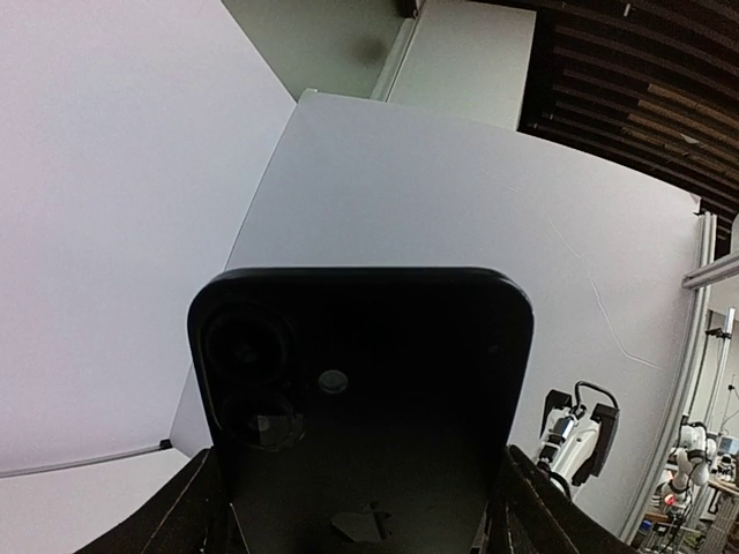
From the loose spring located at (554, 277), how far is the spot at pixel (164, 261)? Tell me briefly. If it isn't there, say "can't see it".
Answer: can't see it
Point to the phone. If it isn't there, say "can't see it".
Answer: (370, 394)
